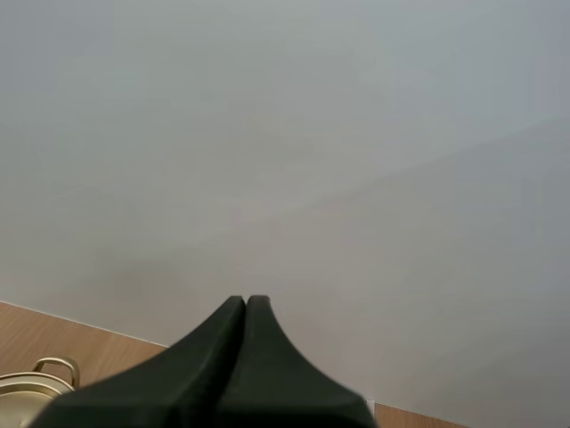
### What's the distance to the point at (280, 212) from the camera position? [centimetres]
Approximately 34.9 cm.

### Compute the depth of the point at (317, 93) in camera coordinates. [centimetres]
Approximately 27.5 cm.

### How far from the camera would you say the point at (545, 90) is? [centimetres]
Approximately 24.7 cm.

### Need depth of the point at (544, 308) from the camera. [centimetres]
Approximately 36.1 cm.

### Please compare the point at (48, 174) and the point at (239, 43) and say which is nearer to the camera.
The point at (239, 43).

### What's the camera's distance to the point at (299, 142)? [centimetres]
Approximately 30.2 cm.

